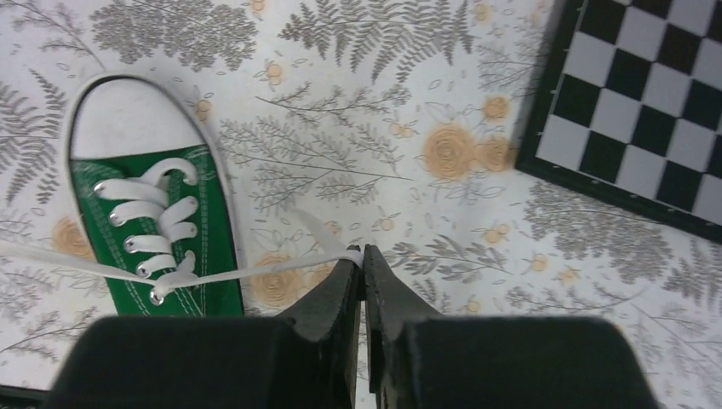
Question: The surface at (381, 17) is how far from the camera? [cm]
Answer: 29.7 cm

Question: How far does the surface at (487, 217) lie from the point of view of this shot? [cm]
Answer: 30.5 cm

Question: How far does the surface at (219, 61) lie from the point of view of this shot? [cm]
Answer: 28.3 cm

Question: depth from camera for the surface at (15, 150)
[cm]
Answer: 26.8 cm

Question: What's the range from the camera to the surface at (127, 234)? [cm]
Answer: 25.8 cm

